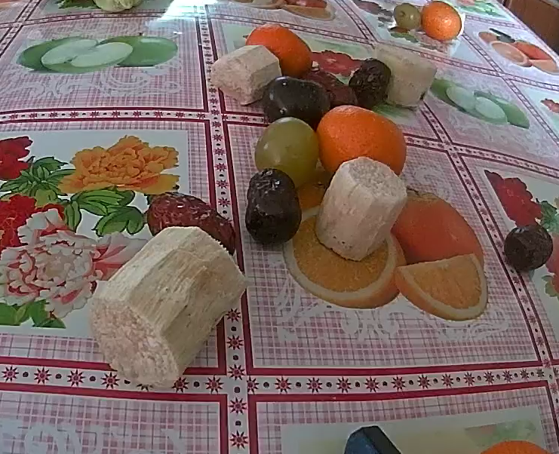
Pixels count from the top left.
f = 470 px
Which is nearer in depth, pixel [162, 186] or pixel [69, 378]?
[A] pixel [69, 378] [B] pixel [162, 186]
A
Kindly provide the distance between pixel [534, 265] and pixel [379, 304].
[A] 7.1 inches [B] 3.3 inches [C] 1.5 inches
B
farther from camera: pixel [534, 265] or pixel [379, 304]?
[A] pixel [534, 265] [B] pixel [379, 304]
A
I want to know how far pixel [422, 277] is from the camera.
[A] 12.5 inches [B] 6.5 inches [C] 1.8 inches [D] 3.4 inches
B
I want to know how far pixel [365, 210] is from the camera.
[A] 5.8 inches [B] 11.1 inches [C] 21.1 inches
A
